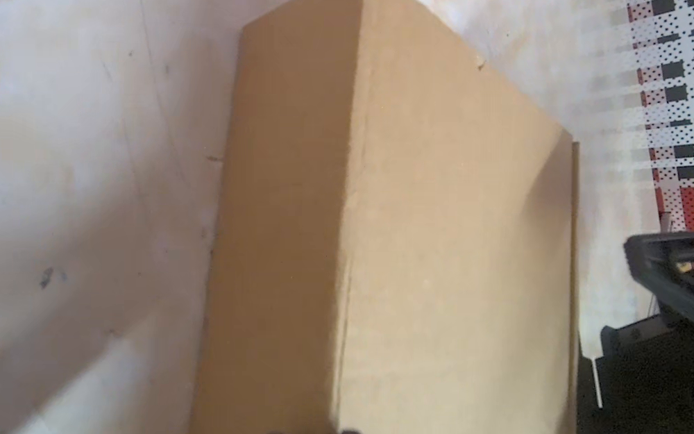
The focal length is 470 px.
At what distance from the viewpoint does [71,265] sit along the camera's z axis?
10.5cm

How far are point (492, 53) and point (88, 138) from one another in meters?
0.237

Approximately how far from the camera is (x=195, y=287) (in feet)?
0.424

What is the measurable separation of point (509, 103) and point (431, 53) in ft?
0.151

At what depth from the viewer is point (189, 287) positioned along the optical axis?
128mm

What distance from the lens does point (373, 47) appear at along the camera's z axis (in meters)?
0.113

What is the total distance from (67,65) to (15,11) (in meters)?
0.014

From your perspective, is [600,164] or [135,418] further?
[600,164]

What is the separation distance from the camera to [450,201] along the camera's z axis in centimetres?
13.5

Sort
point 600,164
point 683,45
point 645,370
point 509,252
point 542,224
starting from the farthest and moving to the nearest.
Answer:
point 683,45 > point 600,164 > point 645,370 > point 542,224 > point 509,252

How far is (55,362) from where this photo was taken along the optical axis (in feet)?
0.336

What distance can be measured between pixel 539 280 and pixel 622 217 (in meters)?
0.383

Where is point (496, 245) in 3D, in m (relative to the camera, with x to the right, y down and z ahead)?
(0.047, 0.008, 0.155)

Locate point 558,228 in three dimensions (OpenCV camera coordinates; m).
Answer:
(0.082, 0.004, 0.192)

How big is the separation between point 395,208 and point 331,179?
0.019 metres

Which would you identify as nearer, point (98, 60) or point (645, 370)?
point (98, 60)

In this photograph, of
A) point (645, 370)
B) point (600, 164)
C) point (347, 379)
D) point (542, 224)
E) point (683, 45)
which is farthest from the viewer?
point (683, 45)

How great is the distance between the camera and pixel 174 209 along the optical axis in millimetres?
125

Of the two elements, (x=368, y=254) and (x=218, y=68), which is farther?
(x=218, y=68)

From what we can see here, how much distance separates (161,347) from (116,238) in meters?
0.030

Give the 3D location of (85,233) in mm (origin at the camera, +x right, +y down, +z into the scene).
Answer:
(-62, 4, 107)

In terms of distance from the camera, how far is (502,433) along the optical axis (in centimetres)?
15.5

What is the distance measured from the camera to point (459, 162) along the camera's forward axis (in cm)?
13.9
